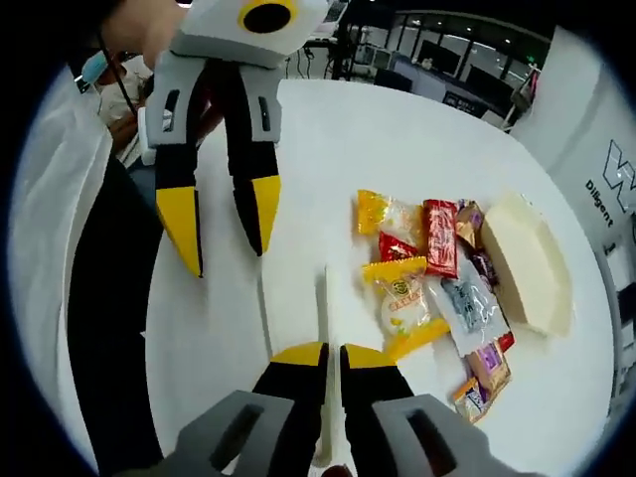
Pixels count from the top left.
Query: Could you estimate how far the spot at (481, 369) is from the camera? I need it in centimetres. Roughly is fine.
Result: Roughly 11 centimetres from the viewpoint.
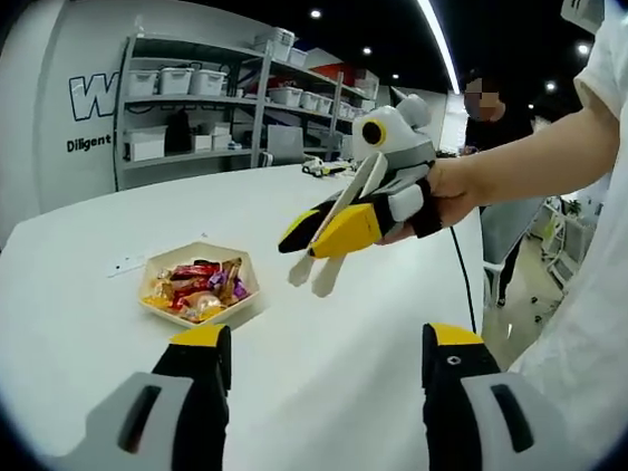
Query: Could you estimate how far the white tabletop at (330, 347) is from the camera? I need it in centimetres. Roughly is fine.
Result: Roughly 29 centimetres from the viewpoint.
